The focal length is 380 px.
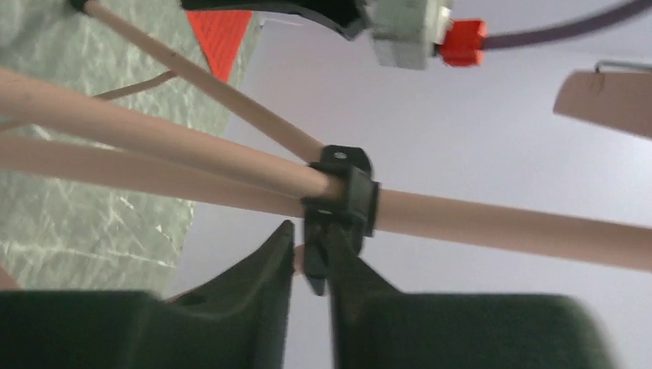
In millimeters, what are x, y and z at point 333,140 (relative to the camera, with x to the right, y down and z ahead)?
(14, -84, 723)

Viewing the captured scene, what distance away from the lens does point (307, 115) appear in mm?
749

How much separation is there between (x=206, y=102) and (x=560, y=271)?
631mm

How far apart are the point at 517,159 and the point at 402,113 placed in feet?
0.741

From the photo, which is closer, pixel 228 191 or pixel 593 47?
pixel 228 191

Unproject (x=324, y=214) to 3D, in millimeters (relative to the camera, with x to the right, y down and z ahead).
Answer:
(-1, 12, 153)

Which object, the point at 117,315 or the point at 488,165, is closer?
the point at 117,315

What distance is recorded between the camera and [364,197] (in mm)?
158

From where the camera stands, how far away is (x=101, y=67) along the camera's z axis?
1.244 ft

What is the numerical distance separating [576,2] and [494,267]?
52.2 cm

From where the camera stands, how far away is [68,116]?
11.3cm

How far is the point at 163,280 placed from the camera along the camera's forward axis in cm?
56.8

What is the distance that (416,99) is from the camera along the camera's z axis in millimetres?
766

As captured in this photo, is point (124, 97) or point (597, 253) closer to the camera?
point (597, 253)

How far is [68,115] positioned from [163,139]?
0.089 ft

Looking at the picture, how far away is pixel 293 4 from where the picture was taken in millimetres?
235

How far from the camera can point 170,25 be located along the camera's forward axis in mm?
488

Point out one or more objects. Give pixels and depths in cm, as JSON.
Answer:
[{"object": "black plastic collar", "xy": [343, 190], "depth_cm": 15.4}]
